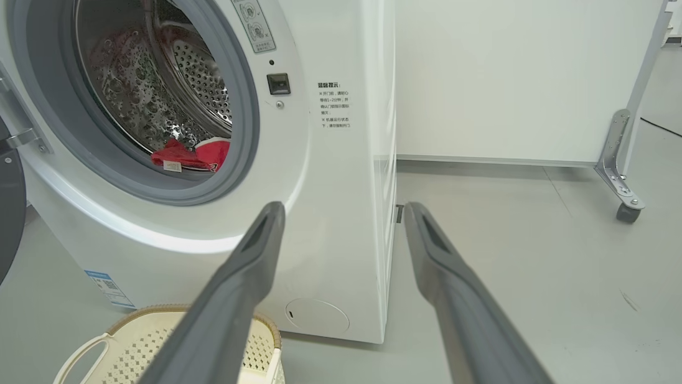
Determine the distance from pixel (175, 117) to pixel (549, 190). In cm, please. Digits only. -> 98.5
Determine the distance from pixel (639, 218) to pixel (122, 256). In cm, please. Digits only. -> 110.2
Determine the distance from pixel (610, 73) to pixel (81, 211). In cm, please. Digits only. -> 109.9
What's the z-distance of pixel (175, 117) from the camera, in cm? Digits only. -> 69.4
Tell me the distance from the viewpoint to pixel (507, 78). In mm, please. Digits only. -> 766
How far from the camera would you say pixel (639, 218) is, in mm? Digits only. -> 711
